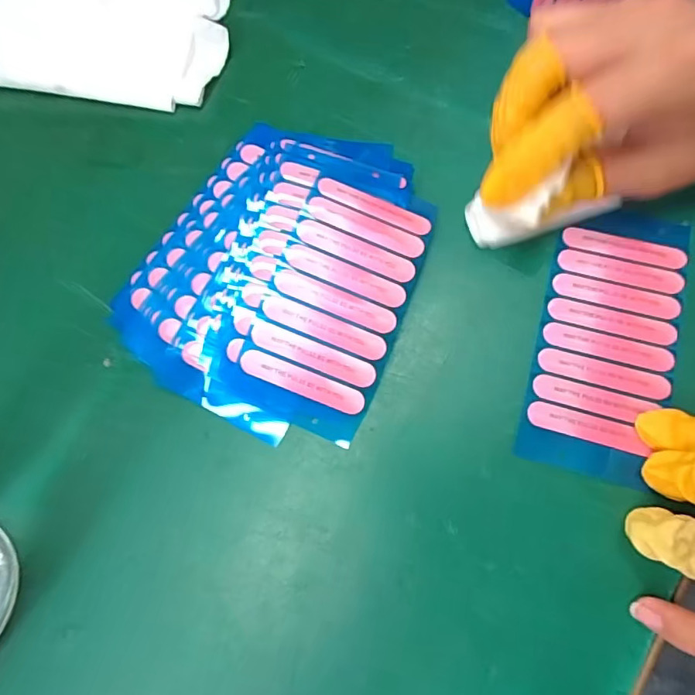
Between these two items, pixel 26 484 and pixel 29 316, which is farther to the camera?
pixel 29 316

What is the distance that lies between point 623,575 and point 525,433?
2.35 inches

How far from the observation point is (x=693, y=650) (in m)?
0.163

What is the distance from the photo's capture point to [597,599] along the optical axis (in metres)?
0.184

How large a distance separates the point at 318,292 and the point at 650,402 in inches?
5.52

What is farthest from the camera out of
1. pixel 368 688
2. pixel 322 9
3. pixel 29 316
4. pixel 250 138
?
pixel 322 9

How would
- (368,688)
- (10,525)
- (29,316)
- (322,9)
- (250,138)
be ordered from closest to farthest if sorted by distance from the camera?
(368,688)
(10,525)
(29,316)
(250,138)
(322,9)

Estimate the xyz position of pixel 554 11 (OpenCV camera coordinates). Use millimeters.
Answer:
(83, -135, 205)

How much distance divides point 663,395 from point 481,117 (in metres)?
0.153

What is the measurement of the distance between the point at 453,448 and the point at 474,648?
2.78 inches

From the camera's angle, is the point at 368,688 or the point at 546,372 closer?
the point at 368,688

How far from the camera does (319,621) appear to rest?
7.39 inches

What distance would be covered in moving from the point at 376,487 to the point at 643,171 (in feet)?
0.533

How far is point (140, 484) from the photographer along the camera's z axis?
8.22 inches

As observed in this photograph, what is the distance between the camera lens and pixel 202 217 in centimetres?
23.5

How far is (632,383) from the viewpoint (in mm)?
207

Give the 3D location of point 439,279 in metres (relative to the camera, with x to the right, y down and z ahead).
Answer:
(0.041, -0.030, 0.226)

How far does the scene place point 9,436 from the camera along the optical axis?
21.3cm

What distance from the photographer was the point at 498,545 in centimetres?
19.2

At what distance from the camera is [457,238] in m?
0.230

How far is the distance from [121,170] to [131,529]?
171 millimetres

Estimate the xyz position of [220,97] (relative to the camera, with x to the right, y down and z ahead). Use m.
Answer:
(-0.067, -0.131, 0.267)
